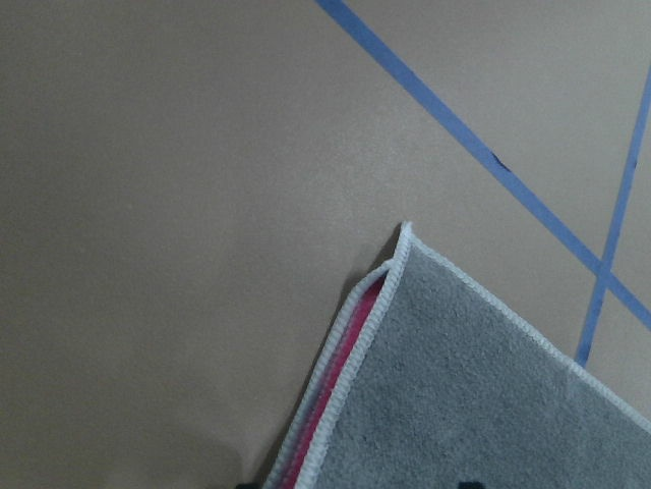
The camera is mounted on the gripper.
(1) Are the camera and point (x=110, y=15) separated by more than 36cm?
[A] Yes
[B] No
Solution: B
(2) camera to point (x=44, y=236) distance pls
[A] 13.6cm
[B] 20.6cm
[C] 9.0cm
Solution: A
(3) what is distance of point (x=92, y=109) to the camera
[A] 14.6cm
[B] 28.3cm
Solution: A
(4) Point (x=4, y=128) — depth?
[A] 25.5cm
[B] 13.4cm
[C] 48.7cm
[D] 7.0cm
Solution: B
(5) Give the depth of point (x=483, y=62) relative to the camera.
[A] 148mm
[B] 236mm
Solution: B
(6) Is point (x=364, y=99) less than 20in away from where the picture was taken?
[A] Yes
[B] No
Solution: A
